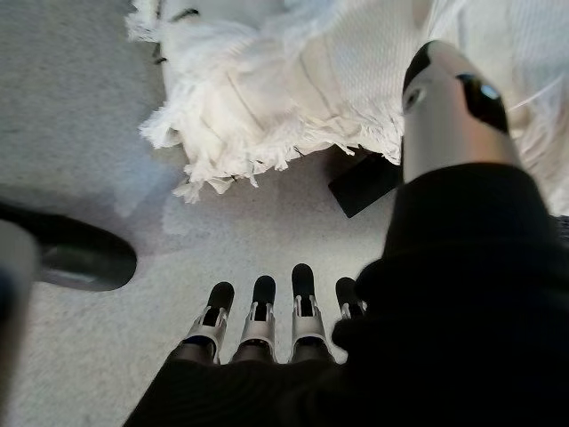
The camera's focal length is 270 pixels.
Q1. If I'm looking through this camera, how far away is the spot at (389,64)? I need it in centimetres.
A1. 13.3 centimetres.

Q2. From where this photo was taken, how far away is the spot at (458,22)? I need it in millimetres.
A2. 107 millimetres.

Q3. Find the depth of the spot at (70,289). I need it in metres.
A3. 0.305 metres.

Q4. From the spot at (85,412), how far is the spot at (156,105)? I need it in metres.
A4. 0.380 metres.

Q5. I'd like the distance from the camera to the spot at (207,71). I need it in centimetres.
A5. 19.9 centimetres.

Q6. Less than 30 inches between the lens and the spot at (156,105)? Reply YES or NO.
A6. YES.

